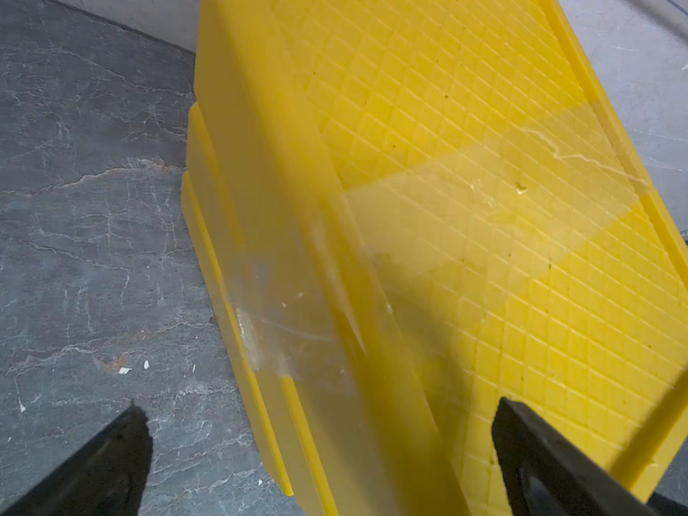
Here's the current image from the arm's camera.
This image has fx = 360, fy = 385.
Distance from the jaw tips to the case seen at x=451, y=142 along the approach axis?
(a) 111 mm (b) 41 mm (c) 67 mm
c
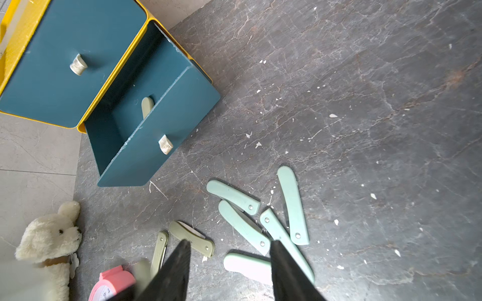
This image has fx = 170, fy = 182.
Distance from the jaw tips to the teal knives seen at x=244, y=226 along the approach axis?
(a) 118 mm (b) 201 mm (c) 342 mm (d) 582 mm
a
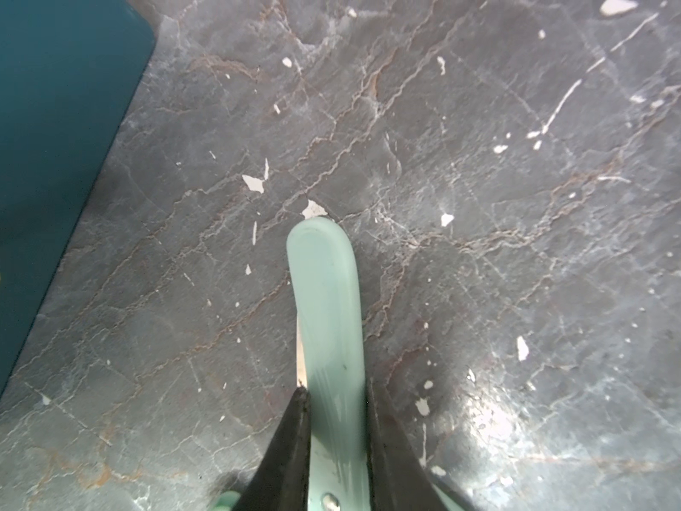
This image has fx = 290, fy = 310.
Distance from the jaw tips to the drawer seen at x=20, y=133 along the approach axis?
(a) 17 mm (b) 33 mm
b
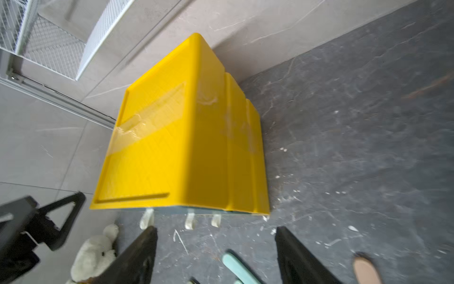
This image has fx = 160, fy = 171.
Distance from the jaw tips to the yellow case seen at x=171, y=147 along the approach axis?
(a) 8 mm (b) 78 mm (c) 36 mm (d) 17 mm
b
